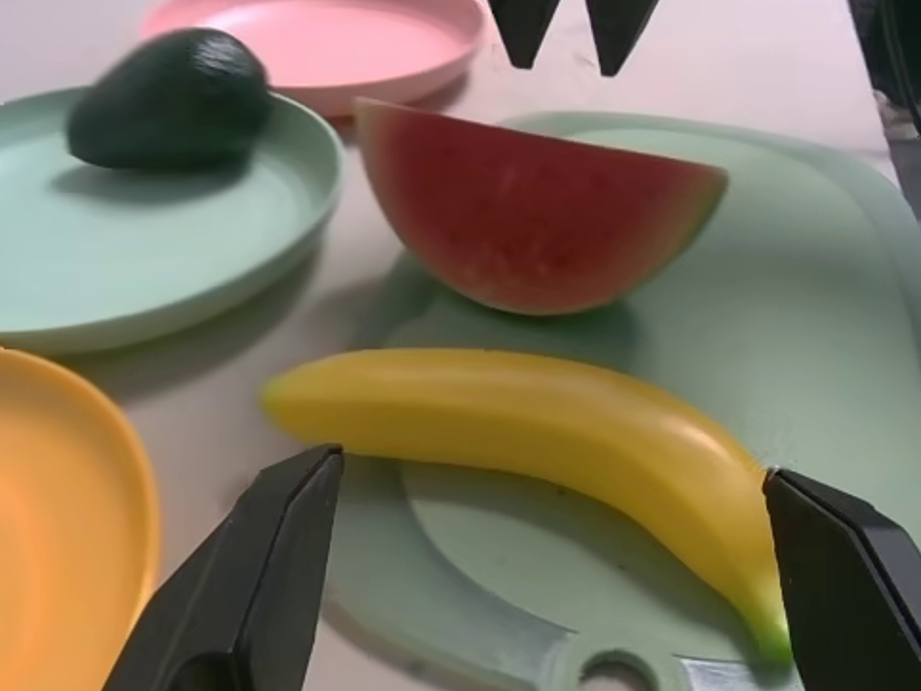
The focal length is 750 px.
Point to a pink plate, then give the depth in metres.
(330, 31), 0.480 metres
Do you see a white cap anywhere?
No.
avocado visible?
Yes.
